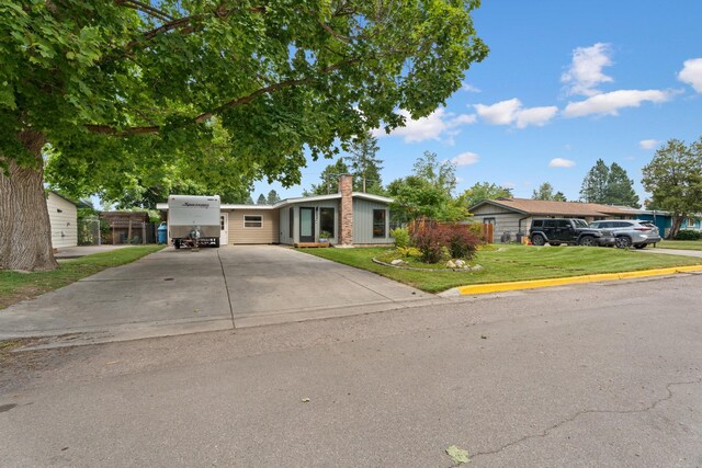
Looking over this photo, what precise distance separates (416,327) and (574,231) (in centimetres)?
1848

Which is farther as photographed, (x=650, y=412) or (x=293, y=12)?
(x=293, y=12)

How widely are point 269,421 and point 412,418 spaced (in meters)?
1.08

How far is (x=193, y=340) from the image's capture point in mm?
4516

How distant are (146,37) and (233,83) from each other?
5.76ft

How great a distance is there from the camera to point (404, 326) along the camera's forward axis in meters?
5.09

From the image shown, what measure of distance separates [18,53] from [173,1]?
5606 millimetres

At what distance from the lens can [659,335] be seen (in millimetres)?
4555

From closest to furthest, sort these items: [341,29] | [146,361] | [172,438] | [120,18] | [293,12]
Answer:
[172,438], [146,361], [120,18], [293,12], [341,29]

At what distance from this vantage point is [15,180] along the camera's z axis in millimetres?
8555

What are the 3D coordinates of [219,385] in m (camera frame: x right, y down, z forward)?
(-1.20, 1.39, 3.20)

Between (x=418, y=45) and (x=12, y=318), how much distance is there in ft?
31.9

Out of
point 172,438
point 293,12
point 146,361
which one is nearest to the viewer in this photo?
point 172,438

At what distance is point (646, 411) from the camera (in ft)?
8.93

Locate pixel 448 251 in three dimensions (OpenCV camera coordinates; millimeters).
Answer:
(2972, 537, 10688)

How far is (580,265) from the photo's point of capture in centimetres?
1080

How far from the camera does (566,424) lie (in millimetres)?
2547

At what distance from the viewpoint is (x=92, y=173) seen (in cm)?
1049

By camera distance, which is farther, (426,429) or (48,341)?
(48,341)

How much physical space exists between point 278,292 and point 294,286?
24.8 inches

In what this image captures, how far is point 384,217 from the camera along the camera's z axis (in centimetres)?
2156

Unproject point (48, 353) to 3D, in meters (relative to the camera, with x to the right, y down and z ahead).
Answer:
(-3.51, 1.39, 4.05)
